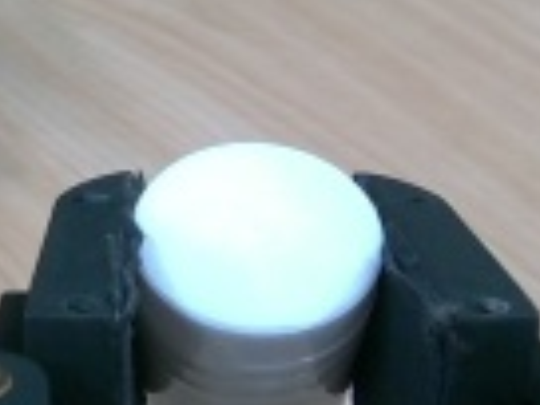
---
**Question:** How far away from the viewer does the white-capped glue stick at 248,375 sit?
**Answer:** Roughly 3.5 inches.

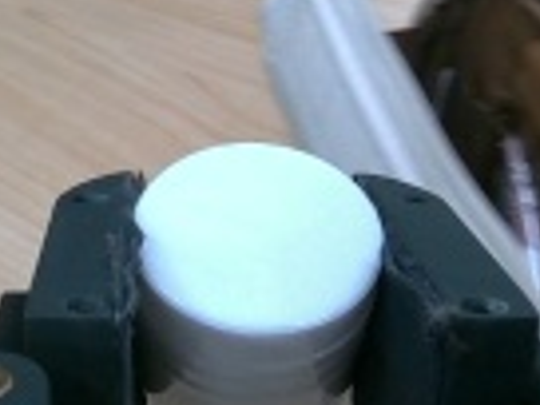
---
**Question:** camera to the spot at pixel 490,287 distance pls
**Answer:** Roughly 3.2 inches.

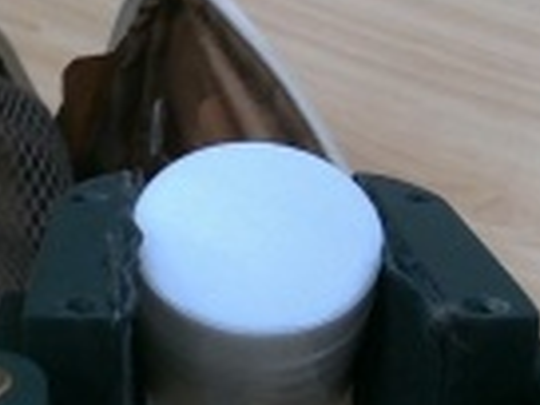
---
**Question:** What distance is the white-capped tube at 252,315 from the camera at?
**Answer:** Roughly 3.4 inches.

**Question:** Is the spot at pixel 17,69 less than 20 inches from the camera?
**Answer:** Yes.

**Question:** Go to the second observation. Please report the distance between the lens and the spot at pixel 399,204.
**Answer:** Roughly 4.0 inches.

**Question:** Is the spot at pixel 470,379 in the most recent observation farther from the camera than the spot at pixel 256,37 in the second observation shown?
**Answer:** No.

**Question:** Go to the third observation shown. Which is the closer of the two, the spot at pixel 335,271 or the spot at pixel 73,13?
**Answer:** The spot at pixel 335,271.

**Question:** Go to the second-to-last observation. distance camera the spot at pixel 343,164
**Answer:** Roughly 8.1 inches.

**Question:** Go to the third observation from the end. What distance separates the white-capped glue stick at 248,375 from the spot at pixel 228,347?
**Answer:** Roughly 0.2 inches.

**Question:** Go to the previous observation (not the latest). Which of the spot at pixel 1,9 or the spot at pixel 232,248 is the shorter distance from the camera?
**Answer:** The spot at pixel 232,248.

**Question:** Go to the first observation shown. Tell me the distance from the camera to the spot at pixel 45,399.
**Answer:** Roughly 2.6 inches.

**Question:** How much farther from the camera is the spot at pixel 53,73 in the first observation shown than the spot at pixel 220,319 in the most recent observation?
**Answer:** 8.8 inches.

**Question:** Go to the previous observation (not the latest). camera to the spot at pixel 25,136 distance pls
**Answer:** Roughly 15.0 inches.

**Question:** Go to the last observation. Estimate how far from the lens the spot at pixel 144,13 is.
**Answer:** Roughly 9.3 inches.

